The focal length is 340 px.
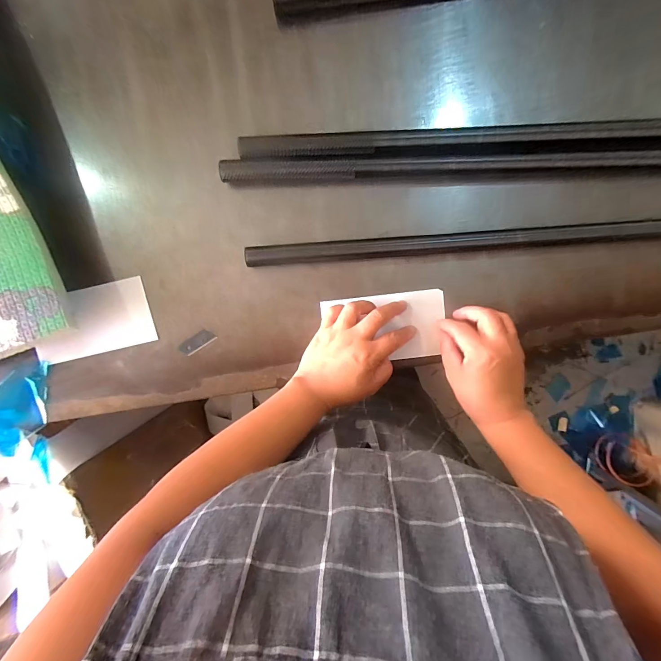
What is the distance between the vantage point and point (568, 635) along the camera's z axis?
14.3 cm

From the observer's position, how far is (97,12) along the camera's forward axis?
0.381m

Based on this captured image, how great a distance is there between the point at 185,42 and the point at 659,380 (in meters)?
1.637

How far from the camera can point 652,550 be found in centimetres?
25.5

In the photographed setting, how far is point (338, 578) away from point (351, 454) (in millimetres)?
90

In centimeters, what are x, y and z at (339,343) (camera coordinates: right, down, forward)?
(1.0, 1.4, 38.1)

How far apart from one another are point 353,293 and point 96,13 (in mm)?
431

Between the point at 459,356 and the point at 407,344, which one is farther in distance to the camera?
the point at 407,344

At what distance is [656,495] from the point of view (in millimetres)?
1094

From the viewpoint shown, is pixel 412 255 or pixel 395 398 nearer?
pixel 412 255

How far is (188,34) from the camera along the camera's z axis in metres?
0.377

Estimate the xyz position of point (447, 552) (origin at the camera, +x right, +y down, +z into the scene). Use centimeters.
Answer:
(6.1, 11.6, 17.6)

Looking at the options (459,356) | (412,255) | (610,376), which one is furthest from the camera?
(610,376)

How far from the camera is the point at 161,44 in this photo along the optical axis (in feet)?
1.244

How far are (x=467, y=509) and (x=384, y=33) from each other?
1.560 ft

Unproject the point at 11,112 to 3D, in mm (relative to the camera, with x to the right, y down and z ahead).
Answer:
(-347, -237, 366)

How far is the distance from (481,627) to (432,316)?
1.025 ft

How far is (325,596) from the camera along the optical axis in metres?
0.155

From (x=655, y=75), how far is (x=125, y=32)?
1.990 ft

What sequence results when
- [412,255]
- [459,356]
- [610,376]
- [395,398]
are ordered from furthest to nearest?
1. [610,376]
2. [395,398]
3. [412,255]
4. [459,356]

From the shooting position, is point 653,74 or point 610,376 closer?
point 653,74

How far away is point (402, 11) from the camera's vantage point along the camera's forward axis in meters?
0.374

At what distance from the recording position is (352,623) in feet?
0.482
